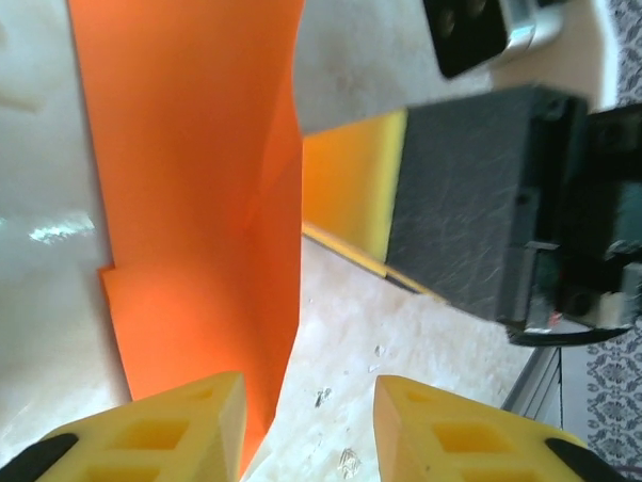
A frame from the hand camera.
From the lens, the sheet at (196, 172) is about 13cm away.
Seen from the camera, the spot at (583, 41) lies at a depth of 13cm.
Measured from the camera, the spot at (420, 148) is 9cm away.
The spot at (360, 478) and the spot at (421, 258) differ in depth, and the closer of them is the spot at (421, 258).
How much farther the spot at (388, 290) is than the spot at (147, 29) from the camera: 11cm.
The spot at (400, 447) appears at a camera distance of 7cm.
